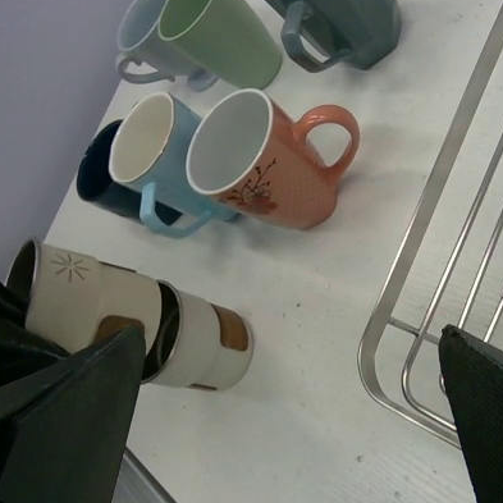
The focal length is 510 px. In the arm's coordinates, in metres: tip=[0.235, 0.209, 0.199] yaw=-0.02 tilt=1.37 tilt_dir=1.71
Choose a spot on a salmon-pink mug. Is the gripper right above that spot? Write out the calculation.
Salmon-pink mug: pixel (284, 174)
Where the gripper would land: (494, 408)
Offset right in the picture ≈ -0.088 m
Offset up in the picture ≈ 0.152 m
Picture right, in the arm's axes = (cos(yaw), sin(yaw)) = (cos(-0.02), sin(-0.02)) = (1.000, -0.020)
Picture up, in the arm's axes = (-sin(yaw), cos(yaw)) = (0.020, 1.000)
Move = offset right * picture right + offset up * picture up = -0.088 * (1.000, -0.020) + 0.152 * (0.020, 1.000) = (-0.085, 0.154) m
Goal = tip + move = (0.235, 0.209) + (-0.085, 0.154) = (0.150, 0.363) m
Distance to move = sqrt((-0.085)^2 + 0.154^2) = 0.176 m
Lined up (within 0.02 m)? 0.176 >= 0.02, so no
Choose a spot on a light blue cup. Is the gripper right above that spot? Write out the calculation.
Light blue cup: pixel (147, 128)
Where the gripper would land: (494, 408)
Offset right in the picture ≈ -0.216 m
Offset up in the picture ≈ 0.239 m
Picture right, in the arm's axes = (cos(yaw), sin(yaw)) = (cos(-0.02), sin(-0.02)) = (1.000, -0.020)
Picture up, in the arm's axes = (-sin(yaw), cos(yaw)) = (0.020, 1.000)
Move = offset right * picture right + offset up * picture up = -0.216 * (1.000, -0.020) + 0.239 * (0.020, 1.000) = (-0.211, 0.243) m
Goal = tip + move = (0.235, 0.209) + (-0.211, 0.243) = (0.024, 0.452) m
Distance to move = sqrt((-0.211)^2 + 0.243^2) = 0.322 m
Lined up (within 0.02 m)? 0.322 >= 0.02, so no
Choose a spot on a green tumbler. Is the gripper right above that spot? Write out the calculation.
Green tumbler: pixel (210, 23)
Where the gripper would land: (494, 408)
Offset right in the picture ≈ -0.151 m
Offset up in the picture ≈ 0.323 m
Picture right, in the arm's axes = (cos(yaw), sin(yaw)) = (cos(-0.02), sin(-0.02)) = (1.000, -0.020)
Picture up, in the arm's axes = (-sin(yaw), cos(yaw)) = (0.020, 1.000)
Move = offset right * picture right + offset up * picture up = -0.151 * (1.000, -0.020) + 0.323 * (0.020, 1.000) = (-0.145, 0.326) m
Goal = tip + move = (0.235, 0.209) + (-0.145, 0.326) = (0.090, 0.535) m
Distance to move = sqrt((-0.145)^2 + 0.326^2) = 0.357 m
Lined up (within 0.02 m)? 0.357 >= 0.02, so no
